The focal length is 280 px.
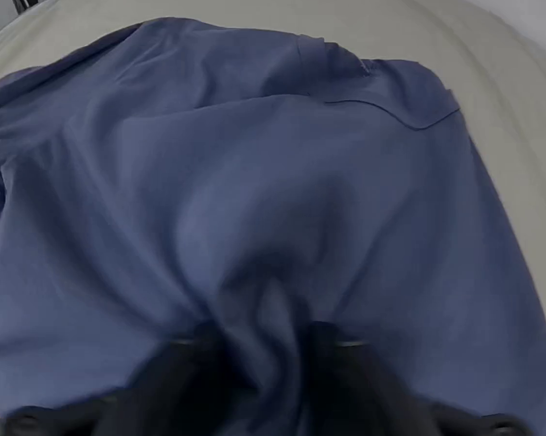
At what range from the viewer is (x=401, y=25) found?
0.265 meters

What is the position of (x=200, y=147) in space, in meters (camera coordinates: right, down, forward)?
(-0.043, -0.042, 0.158)

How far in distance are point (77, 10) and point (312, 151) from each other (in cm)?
45.3

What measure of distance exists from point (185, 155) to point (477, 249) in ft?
0.592

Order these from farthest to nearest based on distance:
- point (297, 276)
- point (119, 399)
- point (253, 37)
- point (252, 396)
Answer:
point (253, 37)
point (297, 276)
point (252, 396)
point (119, 399)

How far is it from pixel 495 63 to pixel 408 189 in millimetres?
304

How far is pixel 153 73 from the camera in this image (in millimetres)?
206

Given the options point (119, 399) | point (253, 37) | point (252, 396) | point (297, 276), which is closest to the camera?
point (119, 399)

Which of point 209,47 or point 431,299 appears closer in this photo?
point 431,299

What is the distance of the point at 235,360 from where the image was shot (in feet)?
0.359

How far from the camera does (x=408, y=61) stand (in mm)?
210

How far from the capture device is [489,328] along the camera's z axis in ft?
0.369

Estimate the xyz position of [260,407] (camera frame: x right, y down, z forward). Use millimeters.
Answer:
(-5, 83, 104)

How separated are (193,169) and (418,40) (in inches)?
11.56

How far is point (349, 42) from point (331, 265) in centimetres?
21.7

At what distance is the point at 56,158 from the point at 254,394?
0.208m

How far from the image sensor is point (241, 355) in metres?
0.108

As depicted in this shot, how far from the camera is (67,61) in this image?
18.9 cm

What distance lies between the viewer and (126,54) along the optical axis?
191 mm

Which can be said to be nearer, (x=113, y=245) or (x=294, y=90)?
(x=113, y=245)

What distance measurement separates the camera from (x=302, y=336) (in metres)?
0.117

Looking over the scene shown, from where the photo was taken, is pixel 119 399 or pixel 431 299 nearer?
pixel 119 399

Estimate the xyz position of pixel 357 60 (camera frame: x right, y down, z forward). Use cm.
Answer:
(7.5, -13.8, 21.1)
